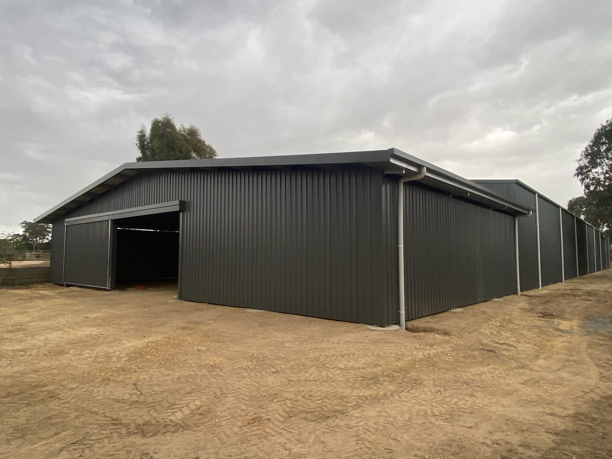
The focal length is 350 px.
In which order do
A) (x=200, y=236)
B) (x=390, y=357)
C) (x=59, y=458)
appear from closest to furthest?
(x=59, y=458), (x=390, y=357), (x=200, y=236)

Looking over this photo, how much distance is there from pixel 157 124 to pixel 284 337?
31.2 meters

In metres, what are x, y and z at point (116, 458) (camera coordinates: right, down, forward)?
(-1.30, 1.57, 2.43)

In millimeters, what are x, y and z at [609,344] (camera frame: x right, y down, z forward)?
(5017, 1896, 5867)

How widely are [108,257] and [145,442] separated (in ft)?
42.0

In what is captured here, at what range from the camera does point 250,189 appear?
9.02 m

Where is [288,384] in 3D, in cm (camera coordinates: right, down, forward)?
(-19, 169, 388)

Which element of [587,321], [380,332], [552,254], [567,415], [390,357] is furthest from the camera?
[552,254]

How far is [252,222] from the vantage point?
8.93 m

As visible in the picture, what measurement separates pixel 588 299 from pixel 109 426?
1428cm

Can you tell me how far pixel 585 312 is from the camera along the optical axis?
9.20 meters

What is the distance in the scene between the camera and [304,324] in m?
6.99

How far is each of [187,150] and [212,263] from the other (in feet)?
86.8

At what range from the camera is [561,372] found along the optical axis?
441cm

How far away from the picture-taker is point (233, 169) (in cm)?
940

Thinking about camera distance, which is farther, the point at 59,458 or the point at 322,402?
the point at 322,402

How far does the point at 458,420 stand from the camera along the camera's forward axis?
3031 mm

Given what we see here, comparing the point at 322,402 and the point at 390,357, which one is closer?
the point at 322,402

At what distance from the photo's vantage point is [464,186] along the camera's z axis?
8.56m

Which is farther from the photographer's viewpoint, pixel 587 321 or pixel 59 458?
pixel 587 321

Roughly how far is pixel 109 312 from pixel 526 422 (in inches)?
347

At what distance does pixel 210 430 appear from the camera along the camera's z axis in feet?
9.38

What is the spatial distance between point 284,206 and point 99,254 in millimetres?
9937
